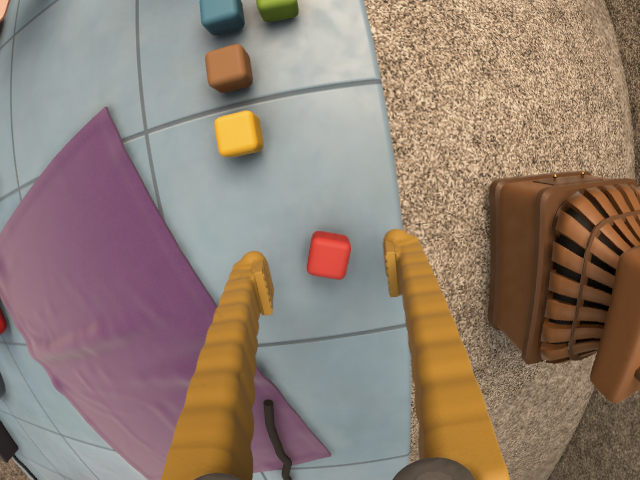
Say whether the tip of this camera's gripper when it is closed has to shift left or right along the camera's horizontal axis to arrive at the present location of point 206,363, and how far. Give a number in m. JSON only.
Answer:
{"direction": "left", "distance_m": 0.049}

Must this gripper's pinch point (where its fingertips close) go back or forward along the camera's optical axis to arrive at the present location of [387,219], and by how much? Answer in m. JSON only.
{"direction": "forward", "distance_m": 0.041}

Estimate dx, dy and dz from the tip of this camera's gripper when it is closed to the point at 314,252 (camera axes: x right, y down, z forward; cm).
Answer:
(-1.0, -1.1, 1.5)

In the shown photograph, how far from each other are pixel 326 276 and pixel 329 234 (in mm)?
37

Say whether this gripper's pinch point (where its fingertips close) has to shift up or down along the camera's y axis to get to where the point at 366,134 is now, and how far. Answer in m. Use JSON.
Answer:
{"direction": "up", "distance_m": 0.113}

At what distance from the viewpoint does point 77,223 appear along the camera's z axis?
274 millimetres

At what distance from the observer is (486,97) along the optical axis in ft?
2.905

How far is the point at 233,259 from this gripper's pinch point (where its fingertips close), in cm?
10.3

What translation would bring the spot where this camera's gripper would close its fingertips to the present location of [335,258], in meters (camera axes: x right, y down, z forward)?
(0.007, -0.006, 0.016)

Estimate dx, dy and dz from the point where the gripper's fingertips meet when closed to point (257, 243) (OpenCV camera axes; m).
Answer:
(-0.064, -0.017, 0.049)

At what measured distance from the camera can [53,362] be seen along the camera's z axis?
1.089 ft

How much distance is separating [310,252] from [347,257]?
0.031m

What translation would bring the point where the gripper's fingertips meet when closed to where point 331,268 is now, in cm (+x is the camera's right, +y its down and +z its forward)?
(0.4, 0.3, 1.8)

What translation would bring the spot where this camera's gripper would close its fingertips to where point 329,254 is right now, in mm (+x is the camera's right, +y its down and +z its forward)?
(2, -9, 15)

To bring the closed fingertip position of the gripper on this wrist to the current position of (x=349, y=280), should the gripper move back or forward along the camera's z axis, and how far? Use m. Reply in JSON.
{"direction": "forward", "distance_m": 0.057}

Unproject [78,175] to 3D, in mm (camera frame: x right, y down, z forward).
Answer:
(-268, -72, 261)

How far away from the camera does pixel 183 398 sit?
331mm

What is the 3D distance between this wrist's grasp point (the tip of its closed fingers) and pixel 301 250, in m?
0.056

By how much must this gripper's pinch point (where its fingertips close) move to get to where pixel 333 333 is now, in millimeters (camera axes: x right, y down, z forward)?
(9, 76, 72)

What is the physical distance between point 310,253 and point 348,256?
0.031 meters
